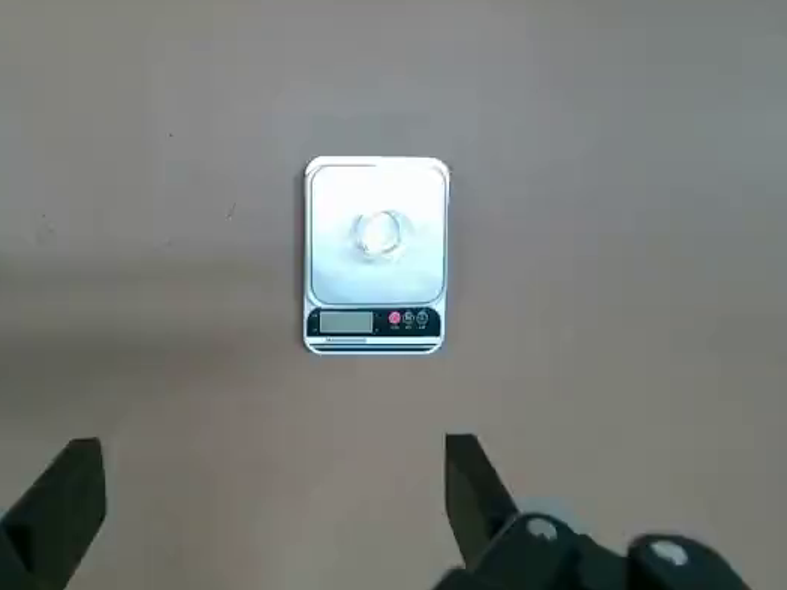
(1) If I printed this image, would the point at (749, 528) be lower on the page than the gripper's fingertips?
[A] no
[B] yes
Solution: B
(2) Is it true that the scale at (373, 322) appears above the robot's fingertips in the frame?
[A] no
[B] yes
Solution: B
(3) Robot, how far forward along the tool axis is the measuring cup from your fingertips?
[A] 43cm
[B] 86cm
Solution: A
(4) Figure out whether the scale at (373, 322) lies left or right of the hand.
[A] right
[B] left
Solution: A
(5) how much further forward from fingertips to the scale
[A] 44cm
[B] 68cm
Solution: A
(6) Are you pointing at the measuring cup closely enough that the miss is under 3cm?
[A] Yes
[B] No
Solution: B
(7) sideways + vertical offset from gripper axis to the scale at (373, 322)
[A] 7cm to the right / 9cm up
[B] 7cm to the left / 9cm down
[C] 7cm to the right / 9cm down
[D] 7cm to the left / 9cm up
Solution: C
